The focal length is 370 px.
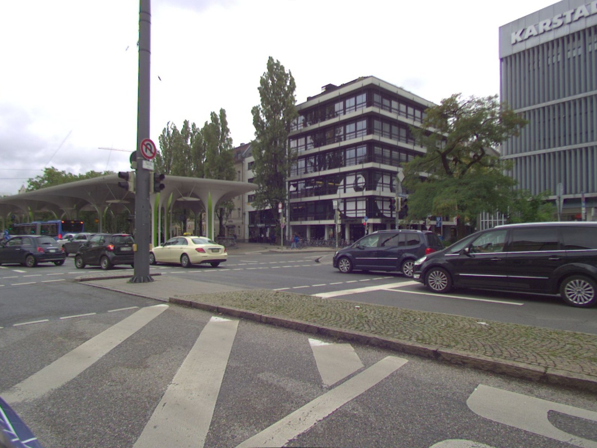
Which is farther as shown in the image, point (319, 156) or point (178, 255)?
point (319, 156)

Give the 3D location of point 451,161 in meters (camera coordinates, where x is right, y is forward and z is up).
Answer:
(10.27, 25.08, 4.05)

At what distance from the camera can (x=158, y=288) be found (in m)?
9.71

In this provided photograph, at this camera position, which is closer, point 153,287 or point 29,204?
point 153,287

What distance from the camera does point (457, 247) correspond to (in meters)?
12.5

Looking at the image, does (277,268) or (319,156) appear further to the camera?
(319,156)

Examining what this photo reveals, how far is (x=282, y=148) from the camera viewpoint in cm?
5404

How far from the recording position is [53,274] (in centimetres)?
1418

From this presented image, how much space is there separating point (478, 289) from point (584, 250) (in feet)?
7.27

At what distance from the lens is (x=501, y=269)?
8484mm

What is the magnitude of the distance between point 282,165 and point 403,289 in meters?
45.3

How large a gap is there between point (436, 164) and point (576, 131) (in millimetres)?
17357

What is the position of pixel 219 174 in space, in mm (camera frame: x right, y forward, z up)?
(-14715, 69057, 8886)

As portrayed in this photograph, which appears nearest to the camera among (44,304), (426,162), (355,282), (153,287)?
(44,304)

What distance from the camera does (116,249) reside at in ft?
51.6

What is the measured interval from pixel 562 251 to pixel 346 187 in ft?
149

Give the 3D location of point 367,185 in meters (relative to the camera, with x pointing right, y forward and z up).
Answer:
(9.20, 49.99, 5.01)

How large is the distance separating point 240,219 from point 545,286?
68729mm

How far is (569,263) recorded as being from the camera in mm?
7662

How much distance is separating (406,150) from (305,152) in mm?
15036

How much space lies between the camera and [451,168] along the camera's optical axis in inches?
961

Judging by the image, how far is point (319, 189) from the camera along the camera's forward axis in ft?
200

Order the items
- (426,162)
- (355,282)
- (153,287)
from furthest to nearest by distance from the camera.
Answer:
(426,162) > (355,282) > (153,287)
